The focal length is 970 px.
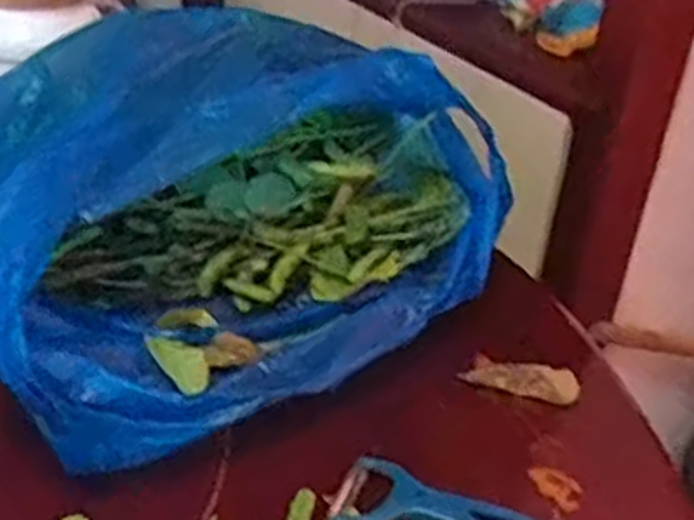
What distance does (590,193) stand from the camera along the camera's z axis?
1285 mm

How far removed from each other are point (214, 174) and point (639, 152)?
67.3cm

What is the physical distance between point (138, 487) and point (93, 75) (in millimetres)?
302

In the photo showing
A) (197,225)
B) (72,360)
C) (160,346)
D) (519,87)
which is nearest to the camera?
(72,360)

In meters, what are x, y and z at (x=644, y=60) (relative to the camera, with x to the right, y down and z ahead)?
(0.345, -0.232, 1.145)

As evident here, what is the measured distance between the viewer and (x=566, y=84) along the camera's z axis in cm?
124.9

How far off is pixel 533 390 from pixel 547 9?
2.651 feet

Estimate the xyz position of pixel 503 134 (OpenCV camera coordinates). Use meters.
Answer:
(0.211, -0.169, 1.327)

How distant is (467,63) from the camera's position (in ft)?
4.491

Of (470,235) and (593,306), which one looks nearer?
(470,235)

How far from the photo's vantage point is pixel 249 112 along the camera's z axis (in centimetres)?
66.6

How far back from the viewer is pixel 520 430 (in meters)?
0.638

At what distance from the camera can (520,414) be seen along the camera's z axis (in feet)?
2.162

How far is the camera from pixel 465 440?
0.643 metres

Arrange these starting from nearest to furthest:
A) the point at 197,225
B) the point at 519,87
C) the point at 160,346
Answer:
the point at 160,346, the point at 197,225, the point at 519,87

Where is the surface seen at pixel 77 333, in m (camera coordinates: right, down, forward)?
(-0.171, 0.047, 0.611)

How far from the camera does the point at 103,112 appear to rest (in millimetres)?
647

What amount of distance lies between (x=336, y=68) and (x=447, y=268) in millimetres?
180

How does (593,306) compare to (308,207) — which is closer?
(308,207)

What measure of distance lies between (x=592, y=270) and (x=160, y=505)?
0.918m

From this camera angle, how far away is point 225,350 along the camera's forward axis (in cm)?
65.1

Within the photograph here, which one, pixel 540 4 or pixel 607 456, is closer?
pixel 607 456

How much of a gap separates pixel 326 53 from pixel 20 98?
249 millimetres
